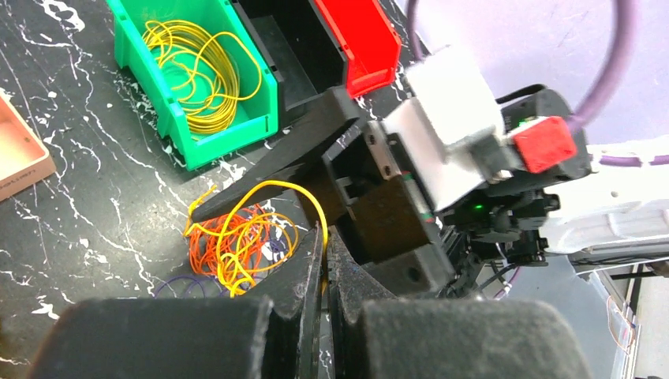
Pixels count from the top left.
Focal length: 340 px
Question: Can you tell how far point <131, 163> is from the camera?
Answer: 0.358 m

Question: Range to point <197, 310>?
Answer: 0.033 m

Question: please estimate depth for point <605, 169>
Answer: 0.262 m

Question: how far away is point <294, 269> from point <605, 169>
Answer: 0.285 m

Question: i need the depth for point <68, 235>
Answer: 0.316 m

